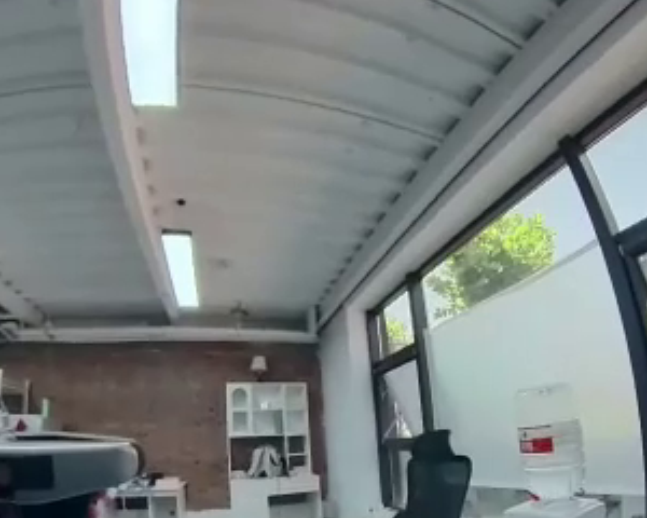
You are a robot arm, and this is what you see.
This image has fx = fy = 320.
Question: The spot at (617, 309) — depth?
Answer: 1.30 metres.

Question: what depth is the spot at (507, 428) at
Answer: 1.80 metres.

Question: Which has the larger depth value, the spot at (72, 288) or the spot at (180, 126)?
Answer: The spot at (72, 288).

